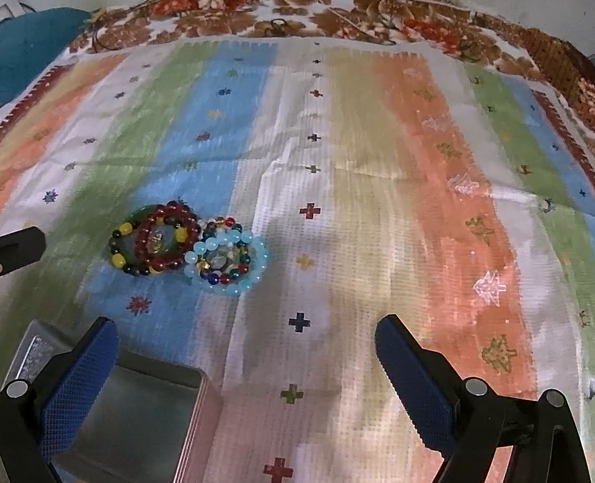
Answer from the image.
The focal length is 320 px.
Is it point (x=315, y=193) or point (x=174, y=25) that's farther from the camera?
point (x=174, y=25)
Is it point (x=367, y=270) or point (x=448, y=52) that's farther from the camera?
point (x=448, y=52)
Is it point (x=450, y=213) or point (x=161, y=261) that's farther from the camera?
point (x=450, y=213)
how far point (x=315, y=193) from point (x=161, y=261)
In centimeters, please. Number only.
16.5
